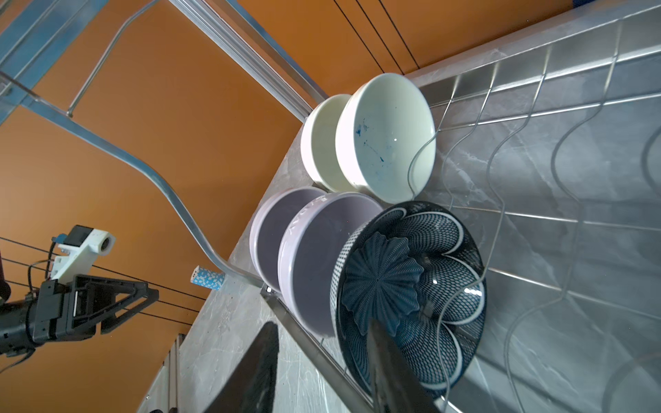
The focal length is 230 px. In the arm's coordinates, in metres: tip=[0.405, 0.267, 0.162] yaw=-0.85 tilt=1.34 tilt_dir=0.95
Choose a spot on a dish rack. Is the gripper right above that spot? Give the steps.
Dish rack: pixel (545, 104)
Going straight down, the gripper lands at: (440, 376)
Gap right in the image ≈ 0.156 m
Gap up in the image ≈ 0.189 m
Image right, in the arm's axes = (cos(yaw), sin(yaw)) = (cos(-0.85), sin(-0.85)) = (0.660, -0.751)
Image up, in the arm's axes = (-sin(yaw), cos(yaw)) = (0.751, 0.660)
Move = gap right × image right + gap up × image up = 0.156 × (0.660, -0.751) + 0.189 × (0.751, 0.660) = (0.245, 0.008) m
Goal = tip + move = (0.405, 0.267) + (0.245, 0.008) = (0.650, 0.275) m
Length of the move = √(0.245² + 0.008²) = 0.245 m
Lined up (within 0.02 m)? 0.245 ≥ 0.02, so no
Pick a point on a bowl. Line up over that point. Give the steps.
Bowl: pixel (384, 131)
Going straight down, the gripper lands at: (440, 376)
Gap right in the image ≈ 0.025 m (measured in the arm's xy plane; from this camera angle, the point appears left of the landing spot)
Gap up in the image ≈ 0.211 m
Image right, in the arm's axes = (cos(yaw), sin(yaw)) = (cos(-0.85), sin(-0.85)) = (0.660, -0.751)
Image up, in the arm's axes = (-sin(yaw), cos(yaw)) = (0.751, 0.660)
Move = gap right × image right + gap up × image up = 0.025 × (0.660, -0.751) + 0.211 × (0.751, 0.660) = (0.175, 0.120) m
Goal = tip + move = (0.405, 0.267) + (0.175, 0.120) = (0.580, 0.387) m
Length of the move = √(0.175² + 0.120²) = 0.212 m
Lined up before the move (within 0.02 m)? 0.212 ≥ 0.02, so no
